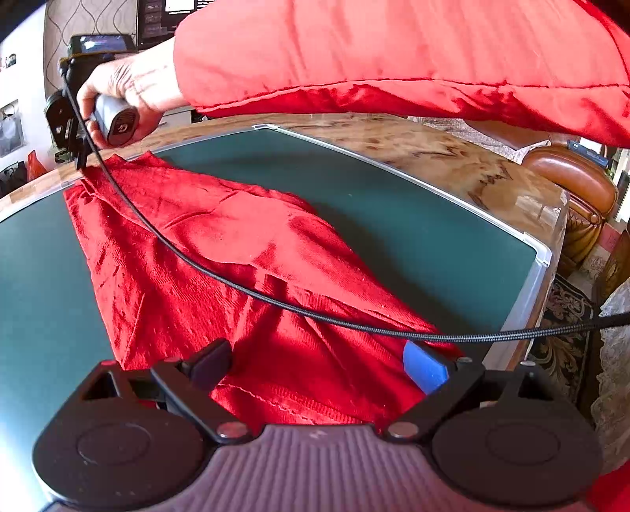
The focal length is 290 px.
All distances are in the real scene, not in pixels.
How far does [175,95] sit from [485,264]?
0.321m

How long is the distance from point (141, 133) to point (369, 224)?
0.243 metres

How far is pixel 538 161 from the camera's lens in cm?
102.0

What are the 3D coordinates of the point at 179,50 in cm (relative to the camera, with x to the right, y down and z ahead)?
(-10.7, -17.1, 15.7)

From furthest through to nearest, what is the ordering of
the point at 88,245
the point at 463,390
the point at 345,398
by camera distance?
the point at 88,245 > the point at 345,398 > the point at 463,390

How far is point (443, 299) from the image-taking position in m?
0.215

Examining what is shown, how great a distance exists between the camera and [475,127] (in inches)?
61.10

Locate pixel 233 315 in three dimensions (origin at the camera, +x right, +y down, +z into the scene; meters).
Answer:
(-0.051, 0.025, 0.170)

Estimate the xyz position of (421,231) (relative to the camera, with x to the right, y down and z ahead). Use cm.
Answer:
(10.7, -4.4, 29.1)

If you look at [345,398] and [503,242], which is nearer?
[345,398]

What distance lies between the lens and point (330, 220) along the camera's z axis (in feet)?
0.947

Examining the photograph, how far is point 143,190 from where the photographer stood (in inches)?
11.31

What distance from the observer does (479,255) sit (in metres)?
0.269

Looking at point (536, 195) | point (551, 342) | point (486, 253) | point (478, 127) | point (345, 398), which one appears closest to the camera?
point (345, 398)

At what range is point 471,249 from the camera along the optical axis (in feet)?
0.904

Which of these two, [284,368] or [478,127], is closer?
[284,368]

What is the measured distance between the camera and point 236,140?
50.5cm

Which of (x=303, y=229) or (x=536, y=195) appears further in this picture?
(x=536, y=195)

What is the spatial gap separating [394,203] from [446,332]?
192 mm

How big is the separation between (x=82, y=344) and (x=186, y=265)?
3.96 inches

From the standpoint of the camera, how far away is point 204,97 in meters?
0.182

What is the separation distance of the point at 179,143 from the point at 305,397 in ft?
1.791

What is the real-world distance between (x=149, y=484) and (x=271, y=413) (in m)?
0.092
